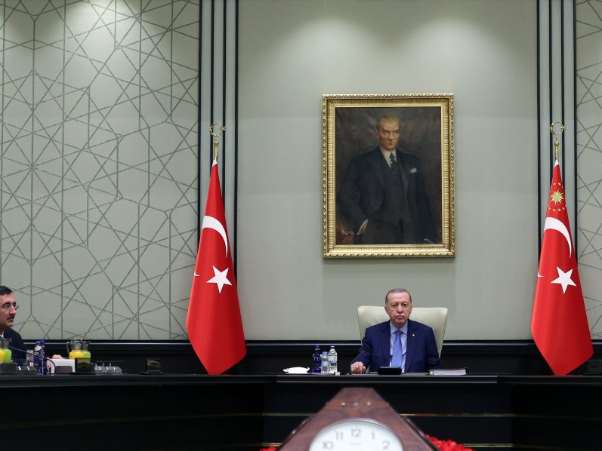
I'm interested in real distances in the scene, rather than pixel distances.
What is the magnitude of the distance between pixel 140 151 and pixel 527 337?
2950 millimetres

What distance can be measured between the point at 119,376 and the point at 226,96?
2.68 m

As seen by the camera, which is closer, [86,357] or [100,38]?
[86,357]

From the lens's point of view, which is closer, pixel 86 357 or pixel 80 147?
pixel 86 357

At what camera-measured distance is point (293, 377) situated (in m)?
6.71

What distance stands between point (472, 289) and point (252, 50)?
225 centimetres

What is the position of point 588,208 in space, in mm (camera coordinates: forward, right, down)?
(7881, 1965, -116)

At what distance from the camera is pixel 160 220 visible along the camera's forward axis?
8122 millimetres

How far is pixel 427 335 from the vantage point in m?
7.19

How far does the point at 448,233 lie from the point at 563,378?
6.01 ft

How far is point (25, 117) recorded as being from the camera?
826 centimetres

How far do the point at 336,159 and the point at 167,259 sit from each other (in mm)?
1344

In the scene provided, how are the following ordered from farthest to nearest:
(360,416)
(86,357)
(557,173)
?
(557,173) > (86,357) > (360,416)

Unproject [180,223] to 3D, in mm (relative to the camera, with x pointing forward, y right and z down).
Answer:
(8111, -819, -14)

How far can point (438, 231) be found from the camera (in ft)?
26.1

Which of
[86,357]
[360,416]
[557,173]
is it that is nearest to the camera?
[360,416]

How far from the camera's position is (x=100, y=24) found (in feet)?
27.1

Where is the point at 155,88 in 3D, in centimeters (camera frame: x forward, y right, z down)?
(820, -101, -95)

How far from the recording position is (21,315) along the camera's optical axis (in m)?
8.19

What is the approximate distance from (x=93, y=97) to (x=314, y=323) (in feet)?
7.20

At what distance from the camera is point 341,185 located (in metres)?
8.05

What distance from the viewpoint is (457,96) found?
8026 mm

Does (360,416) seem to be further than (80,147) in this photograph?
No
